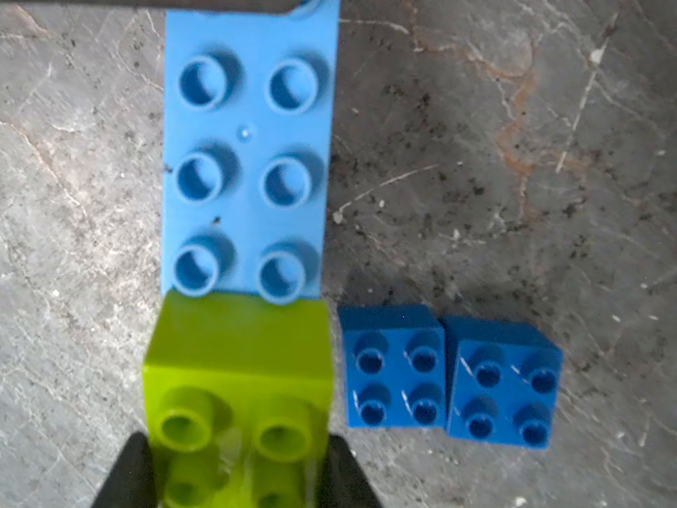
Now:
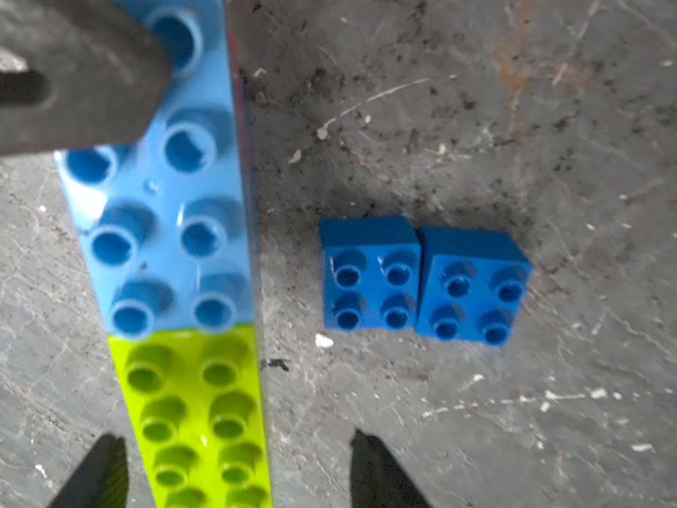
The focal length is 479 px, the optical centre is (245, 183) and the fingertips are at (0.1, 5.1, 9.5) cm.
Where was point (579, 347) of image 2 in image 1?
[628, 462]
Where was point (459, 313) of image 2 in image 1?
[492, 407]
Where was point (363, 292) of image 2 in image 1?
[387, 381]
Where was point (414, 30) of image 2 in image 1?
[420, 121]
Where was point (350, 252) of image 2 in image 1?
[372, 335]
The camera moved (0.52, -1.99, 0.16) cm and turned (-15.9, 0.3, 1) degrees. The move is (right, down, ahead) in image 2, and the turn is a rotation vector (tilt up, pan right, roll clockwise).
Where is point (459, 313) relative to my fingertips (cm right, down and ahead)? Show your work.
Same point in image 1: (492, 407)
Lens distortion: small
Corrected for the turn = (492, 407) rotated by (15.9, -0.3, -1) degrees = (471, 256)
Parallax in y = 256 - 313 = -57 px
Pixels from centre = 256 - 183 = 73 px
Depth = (focal length * move down - pixels from centre * move ahead) / parallax = (479 * (-1.99) - 73 * 0.16) / (-57) = (-953.21 - 11.68) / (-57) = -964.89 / (-57) = 16.9 cm
Right of the camera ≈ 7.6 cm
Down from the camera ≈ 4.3 cm
Offset = (right, down, depth) - fingertips = (7.6, 4.3, 16.9) - (0.1, 5.1, 9.5) = (7.5, -0.8, 7.4) cm
Would the fingertips close on that exact spot? no
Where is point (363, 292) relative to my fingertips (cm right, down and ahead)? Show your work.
Same point in image 1: (387, 381)
Lens distortion: small
Corrected for the turn = (387, 381) rotated by (15.9, -0.3, -1) degrees = (377, 236)
Parallax in y = 236 - 292 = -56 px
Pixels from centre = 236 - 183 = 53 px
Depth = (focal length * move down - pixels from centre * move ahead) / parallax = (479 * (-1.99) - 53 * 0.16) / (-56) = (-953.21 - 8.48) / (-56) = -961.69 / (-56) = 17.2 cm
Right of the camera ≈ 4.2 cm
Down from the camera ≈ 3.6 cm
Offset = (right, down, depth) - fingertips = (4.2, 3.6, 17.2) - (0.1, 5.1, 9.5) = (4.1, -1.5, 7.7) cm
Would the fingertips close on that exact spot? no
